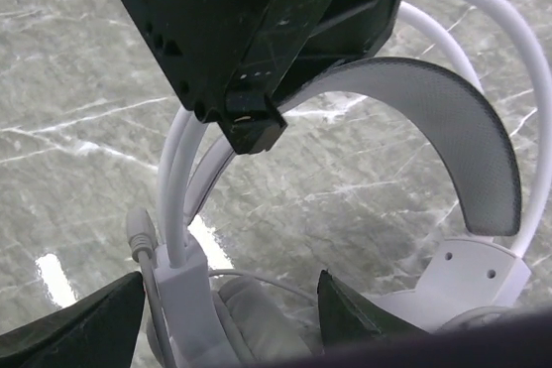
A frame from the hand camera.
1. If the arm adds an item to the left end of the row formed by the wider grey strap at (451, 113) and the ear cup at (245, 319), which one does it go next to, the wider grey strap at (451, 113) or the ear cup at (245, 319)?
the ear cup
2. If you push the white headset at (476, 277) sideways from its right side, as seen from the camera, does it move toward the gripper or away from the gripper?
toward the gripper
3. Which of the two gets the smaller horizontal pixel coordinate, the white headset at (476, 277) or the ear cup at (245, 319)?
the ear cup
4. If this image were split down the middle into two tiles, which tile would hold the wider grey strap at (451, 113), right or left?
right
